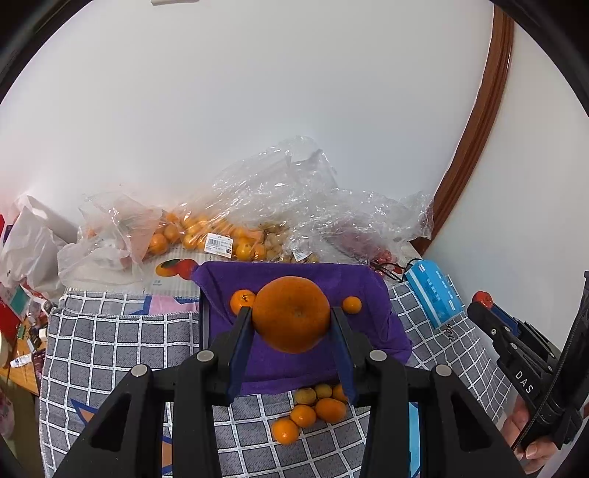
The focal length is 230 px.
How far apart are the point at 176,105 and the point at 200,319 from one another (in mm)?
360

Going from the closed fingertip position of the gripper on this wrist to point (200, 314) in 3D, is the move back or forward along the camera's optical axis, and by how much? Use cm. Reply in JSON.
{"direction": "forward", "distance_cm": 16.1}

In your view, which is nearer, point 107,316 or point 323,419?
point 323,419

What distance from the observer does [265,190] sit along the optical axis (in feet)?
1.339

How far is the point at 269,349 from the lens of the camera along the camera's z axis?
0.308 meters

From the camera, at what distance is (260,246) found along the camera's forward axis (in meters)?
0.432

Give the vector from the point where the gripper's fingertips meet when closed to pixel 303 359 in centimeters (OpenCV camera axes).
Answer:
(2.0, 11.9, 18.0)

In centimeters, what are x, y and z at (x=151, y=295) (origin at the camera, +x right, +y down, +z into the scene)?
(-22.6, 6.5, 31.6)

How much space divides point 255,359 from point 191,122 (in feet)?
1.335

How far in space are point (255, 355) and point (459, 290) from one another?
63.8 cm

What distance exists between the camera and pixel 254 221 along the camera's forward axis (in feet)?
1.416

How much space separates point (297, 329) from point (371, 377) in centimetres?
4.4

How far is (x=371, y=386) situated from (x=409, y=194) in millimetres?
650

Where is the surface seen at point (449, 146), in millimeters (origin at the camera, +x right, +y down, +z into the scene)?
(467, -320, 486)

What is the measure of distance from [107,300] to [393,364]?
397 mm

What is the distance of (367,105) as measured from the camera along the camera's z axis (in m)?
0.379

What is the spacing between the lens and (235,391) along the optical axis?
69 mm

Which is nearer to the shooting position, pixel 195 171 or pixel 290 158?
pixel 290 158

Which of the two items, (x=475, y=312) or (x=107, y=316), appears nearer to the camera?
(x=475, y=312)

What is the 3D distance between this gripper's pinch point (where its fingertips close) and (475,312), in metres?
0.173

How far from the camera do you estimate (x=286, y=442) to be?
8.01 inches

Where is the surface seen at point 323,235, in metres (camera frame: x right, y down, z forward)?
(0.061, -0.037, 0.422)

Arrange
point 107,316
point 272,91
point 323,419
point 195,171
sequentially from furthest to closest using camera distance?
point 195,171 → point 272,91 → point 107,316 → point 323,419

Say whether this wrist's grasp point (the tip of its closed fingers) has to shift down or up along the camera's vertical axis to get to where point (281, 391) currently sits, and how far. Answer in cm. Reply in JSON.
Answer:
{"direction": "down", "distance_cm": 14.3}

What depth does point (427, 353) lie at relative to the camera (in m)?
0.350

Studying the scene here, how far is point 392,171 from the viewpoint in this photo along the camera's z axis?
20.23 inches

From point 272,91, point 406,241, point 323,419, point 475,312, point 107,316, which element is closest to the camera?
point 475,312
